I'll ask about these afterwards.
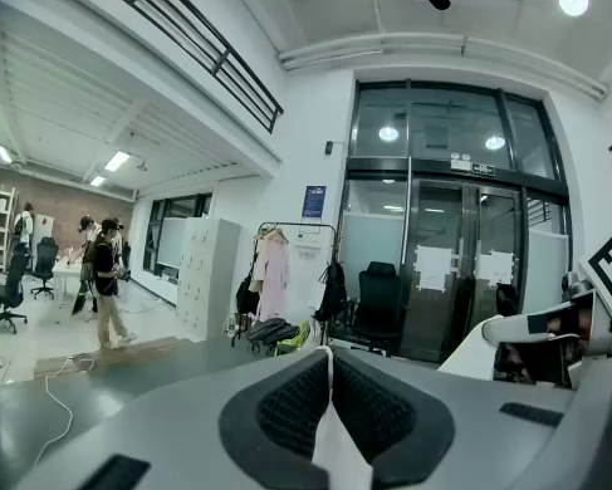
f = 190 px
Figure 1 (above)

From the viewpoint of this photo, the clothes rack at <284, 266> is 2.40 m away.
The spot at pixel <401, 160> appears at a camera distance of 2.43 m.
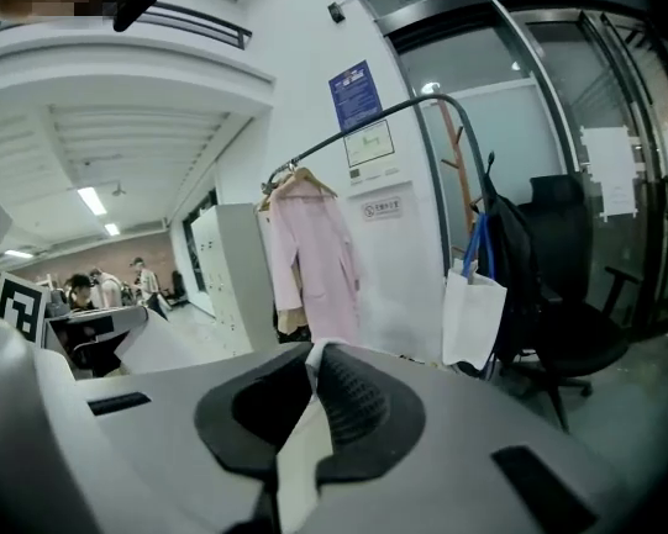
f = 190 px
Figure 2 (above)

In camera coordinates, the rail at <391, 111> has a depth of 0.54 m.
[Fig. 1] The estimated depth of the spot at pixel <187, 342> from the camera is 2.16 m.
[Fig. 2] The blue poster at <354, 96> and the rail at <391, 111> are 0.62 m apart.
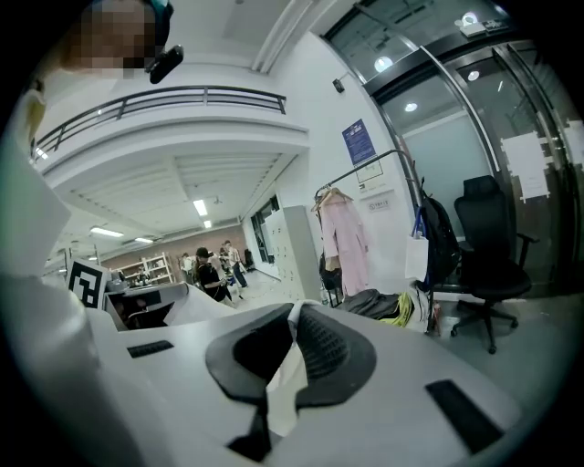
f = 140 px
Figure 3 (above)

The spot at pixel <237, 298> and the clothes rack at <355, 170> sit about 3.81 m from each other.
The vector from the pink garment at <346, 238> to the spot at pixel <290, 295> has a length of 1.95 m.
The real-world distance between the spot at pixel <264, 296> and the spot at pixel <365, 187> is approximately 3.18 m.
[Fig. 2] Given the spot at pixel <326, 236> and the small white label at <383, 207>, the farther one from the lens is the small white label at <383, 207>.
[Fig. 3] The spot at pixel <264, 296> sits 3.23 m from the camera.
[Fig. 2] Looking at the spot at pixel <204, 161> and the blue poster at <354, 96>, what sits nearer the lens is the blue poster at <354, 96>.
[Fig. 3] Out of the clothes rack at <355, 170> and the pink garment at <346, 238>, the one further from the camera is the pink garment.
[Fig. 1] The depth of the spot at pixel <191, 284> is 2.81 m.
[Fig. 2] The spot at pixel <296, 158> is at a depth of 0.84 m.
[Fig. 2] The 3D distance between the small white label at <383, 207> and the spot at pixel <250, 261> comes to 1.29 m.
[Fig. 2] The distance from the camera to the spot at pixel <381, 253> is 1.19 m.
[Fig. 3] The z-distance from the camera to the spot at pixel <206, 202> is 2.79 m.
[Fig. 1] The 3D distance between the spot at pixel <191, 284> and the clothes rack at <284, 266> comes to 1.65 m.
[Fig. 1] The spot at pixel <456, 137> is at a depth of 2.31 m.
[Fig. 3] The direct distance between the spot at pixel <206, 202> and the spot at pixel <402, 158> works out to 3.60 m.
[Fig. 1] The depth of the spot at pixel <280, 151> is 2.86 m.
